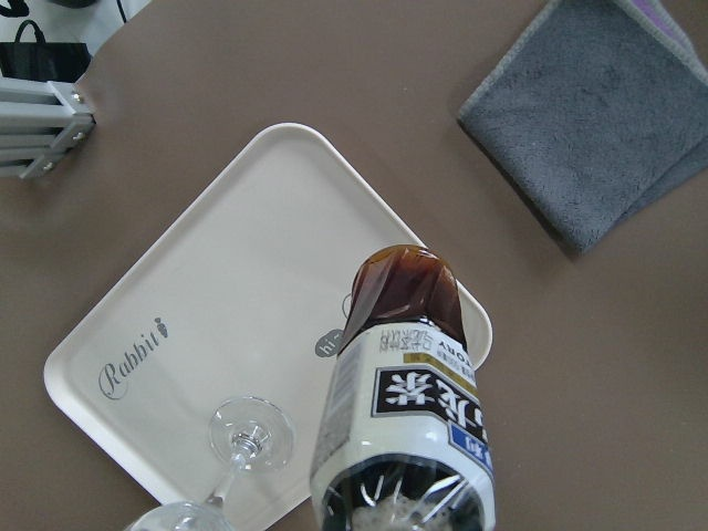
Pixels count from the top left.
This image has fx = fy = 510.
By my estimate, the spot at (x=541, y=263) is 35 centimetres from the camera.
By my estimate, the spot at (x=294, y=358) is 39 centimetres from the camera.
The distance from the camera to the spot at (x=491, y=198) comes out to 35 centimetres.
